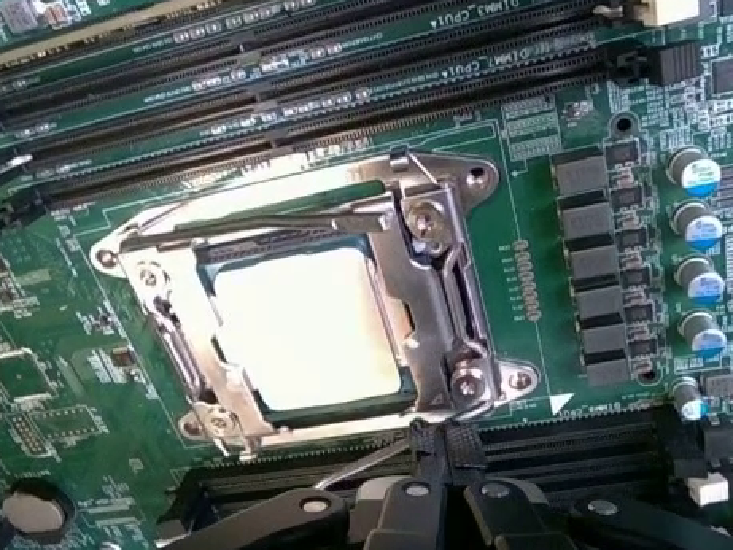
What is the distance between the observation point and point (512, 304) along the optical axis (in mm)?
152

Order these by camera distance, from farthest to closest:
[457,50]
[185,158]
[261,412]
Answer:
[261,412], [185,158], [457,50]

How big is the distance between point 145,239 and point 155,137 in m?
0.025

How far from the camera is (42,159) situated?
0.481ft

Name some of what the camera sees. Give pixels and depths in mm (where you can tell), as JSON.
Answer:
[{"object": "thin lever wire", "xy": [356, 471]}, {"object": "cpu", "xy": [309, 331], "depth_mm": 154}]

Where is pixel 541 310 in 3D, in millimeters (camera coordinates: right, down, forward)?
(43, 9, 152)

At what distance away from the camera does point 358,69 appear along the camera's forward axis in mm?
129

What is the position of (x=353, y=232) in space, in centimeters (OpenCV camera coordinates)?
(-0.3, -1.0, 14.2)

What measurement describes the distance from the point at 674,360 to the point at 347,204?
3.57 inches

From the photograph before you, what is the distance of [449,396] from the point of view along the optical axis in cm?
16.0

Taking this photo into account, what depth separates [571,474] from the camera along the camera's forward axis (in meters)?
0.170

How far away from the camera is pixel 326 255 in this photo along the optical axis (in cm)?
14.5

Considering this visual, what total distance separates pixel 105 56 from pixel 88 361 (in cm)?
8.6

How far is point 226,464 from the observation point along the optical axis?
0.191 meters

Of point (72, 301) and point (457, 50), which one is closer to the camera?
point (457, 50)

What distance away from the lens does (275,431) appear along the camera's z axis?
0.564 feet

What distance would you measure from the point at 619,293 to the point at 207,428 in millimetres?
115

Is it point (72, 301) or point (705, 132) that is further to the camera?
point (72, 301)
